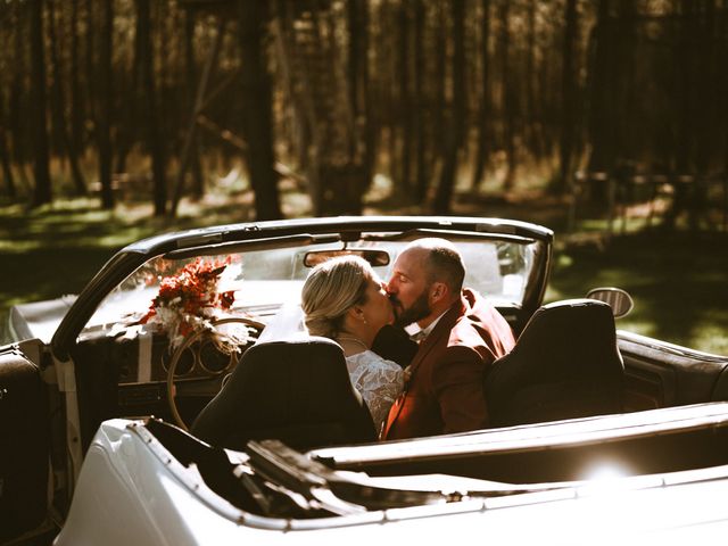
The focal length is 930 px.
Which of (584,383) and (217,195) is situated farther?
(217,195)

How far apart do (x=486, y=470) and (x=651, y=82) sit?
21920 millimetres

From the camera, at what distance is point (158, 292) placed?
4.41 m

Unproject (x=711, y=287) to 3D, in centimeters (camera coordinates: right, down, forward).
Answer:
(438, 18, 1179)

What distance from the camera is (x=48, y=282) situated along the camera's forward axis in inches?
503

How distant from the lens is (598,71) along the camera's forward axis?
18891 millimetres

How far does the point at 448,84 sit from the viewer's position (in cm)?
4066

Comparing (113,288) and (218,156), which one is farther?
(218,156)

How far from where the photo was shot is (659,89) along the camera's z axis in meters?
22.5

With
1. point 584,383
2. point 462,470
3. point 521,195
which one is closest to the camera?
point 462,470

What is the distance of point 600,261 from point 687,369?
10.6 m

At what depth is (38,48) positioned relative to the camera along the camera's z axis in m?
22.1

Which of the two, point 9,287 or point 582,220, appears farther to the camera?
point 582,220

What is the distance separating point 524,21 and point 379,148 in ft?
24.4

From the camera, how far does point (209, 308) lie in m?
4.50

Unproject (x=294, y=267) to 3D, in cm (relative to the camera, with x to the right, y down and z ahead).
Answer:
(-36, -3, 484)

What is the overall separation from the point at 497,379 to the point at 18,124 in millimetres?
31232

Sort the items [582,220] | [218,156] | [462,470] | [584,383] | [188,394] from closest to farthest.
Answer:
[462,470], [584,383], [188,394], [582,220], [218,156]

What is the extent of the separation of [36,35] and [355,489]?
22.1m

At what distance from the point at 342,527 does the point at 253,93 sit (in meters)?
13.3

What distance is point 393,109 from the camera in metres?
34.3

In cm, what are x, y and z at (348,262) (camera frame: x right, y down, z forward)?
(-6, -4, 355)

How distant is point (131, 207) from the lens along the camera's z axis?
23.8 metres
